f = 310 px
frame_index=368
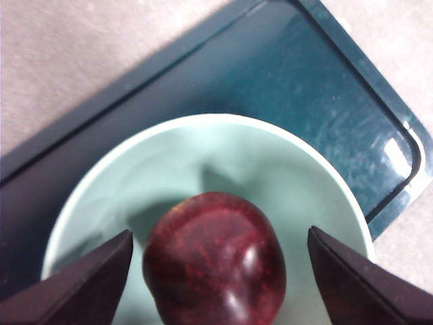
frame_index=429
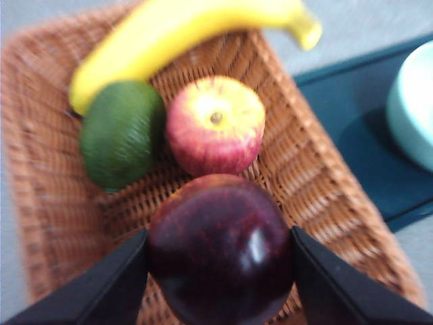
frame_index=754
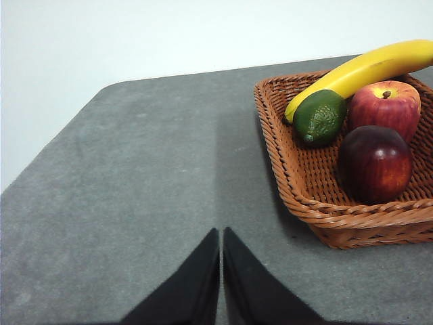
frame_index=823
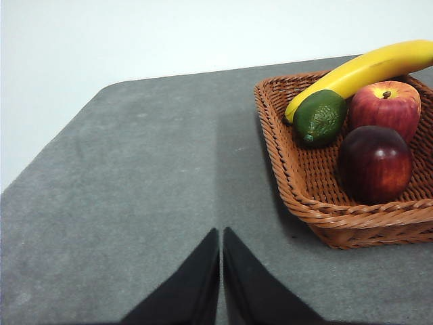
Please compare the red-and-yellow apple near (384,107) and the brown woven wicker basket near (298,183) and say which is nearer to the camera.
The brown woven wicker basket.

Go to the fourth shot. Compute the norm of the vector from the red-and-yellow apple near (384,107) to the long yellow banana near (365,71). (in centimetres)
9.9 centimeters.

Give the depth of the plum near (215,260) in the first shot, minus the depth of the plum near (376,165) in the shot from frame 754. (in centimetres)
-14.6 centimeters.

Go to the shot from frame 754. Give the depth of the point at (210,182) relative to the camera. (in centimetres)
35.2 centimeters.

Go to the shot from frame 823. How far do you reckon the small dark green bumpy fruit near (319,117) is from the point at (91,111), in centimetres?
44.1 centimeters.

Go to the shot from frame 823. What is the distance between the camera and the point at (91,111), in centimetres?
59.1 centimeters.

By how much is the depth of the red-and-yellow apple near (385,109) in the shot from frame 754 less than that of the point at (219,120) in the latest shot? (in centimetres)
18.4 centimeters.

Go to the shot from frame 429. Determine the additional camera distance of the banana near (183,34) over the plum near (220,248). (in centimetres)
13.2 centimeters.

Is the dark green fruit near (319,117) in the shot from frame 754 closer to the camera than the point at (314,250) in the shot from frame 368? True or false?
False.

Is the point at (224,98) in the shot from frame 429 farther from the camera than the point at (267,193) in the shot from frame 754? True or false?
False.

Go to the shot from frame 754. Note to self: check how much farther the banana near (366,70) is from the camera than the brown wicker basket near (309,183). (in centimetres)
6.6 centimeters.

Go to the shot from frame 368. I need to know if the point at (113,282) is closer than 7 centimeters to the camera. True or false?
False.

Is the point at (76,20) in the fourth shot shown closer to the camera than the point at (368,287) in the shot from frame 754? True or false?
False.

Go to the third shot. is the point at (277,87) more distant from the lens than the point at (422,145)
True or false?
True.

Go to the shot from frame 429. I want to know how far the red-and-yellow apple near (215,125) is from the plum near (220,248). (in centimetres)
11.3 centimeters.

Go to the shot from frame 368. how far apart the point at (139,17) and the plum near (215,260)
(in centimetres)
15.0 centimeters.

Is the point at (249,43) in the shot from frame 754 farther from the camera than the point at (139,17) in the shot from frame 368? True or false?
True.

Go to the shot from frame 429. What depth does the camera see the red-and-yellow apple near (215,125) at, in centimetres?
19.7 centimeters.

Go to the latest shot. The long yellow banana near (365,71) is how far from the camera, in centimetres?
38.1 centimeters.

